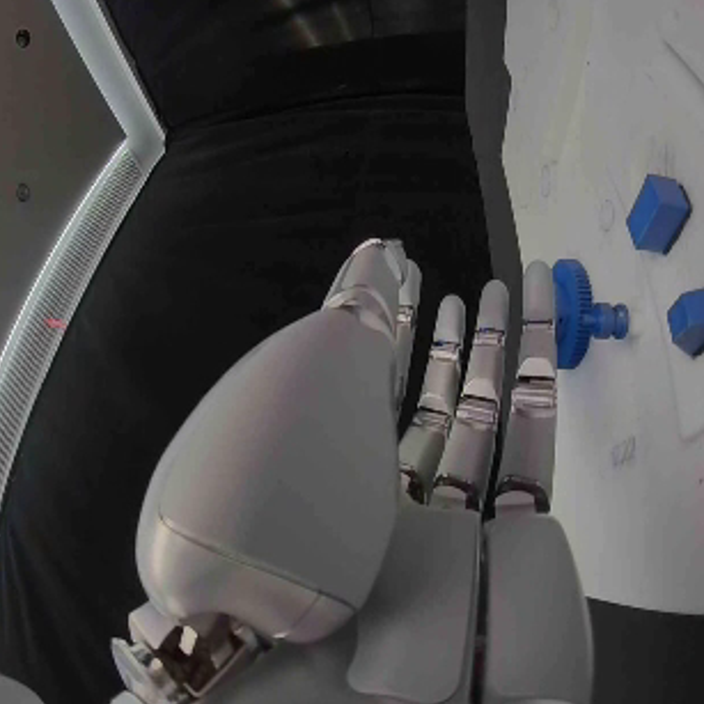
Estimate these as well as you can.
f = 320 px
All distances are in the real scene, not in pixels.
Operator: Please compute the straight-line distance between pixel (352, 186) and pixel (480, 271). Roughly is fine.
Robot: 40 centimetres
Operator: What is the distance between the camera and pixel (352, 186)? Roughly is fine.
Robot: Its depth is about 81 centimetres.
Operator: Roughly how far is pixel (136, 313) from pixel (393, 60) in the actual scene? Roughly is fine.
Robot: Close to 112 centimetres.
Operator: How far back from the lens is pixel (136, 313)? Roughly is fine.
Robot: The camera is 86 centimetres from pixel (136, 313).
